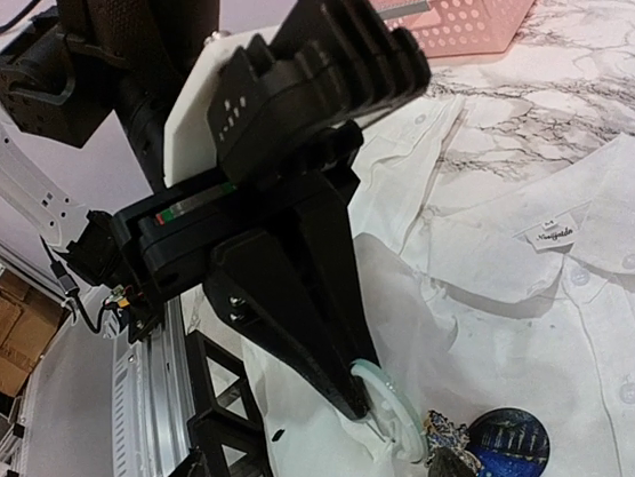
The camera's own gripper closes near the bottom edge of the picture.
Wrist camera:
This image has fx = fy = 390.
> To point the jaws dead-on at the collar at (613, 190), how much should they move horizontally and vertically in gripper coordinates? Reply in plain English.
To line the gripper up with the collar at (613, 190) in its own frame, it should move 181 millimetres right and 53 millimetres up.
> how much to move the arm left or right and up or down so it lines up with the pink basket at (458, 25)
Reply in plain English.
To center the pink basket at (458, 25) on the tool axis, the gripper moves 154 millimetres right and 180 millimetres up.
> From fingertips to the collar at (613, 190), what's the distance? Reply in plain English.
The distance from the fingertips to the collar at (613, 190) is 226 millimetres.
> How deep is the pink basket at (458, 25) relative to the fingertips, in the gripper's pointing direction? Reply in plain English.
The forward distance from the fingertips along the gripper's axis to the pink basket at (458, 25) is 353 millimetres.
